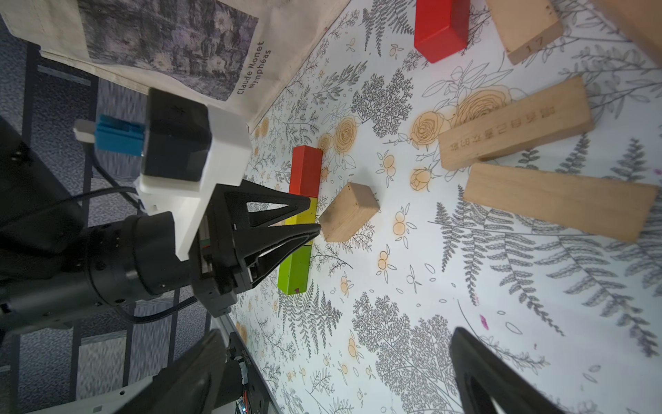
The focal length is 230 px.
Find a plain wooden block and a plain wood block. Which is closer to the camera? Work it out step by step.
Plain wooden block: pixel (601, 206), depth ≈ 10.9 cm
Plain wood block: pixel (352, 207), depth ≈ 21.7 cm
Depths: 10.9 < 21.7
Answer: plain wooden block
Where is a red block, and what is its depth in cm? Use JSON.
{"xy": [442, 16], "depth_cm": 16.3}
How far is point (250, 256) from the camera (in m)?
0.178
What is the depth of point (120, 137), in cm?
10.4
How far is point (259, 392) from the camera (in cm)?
39.1
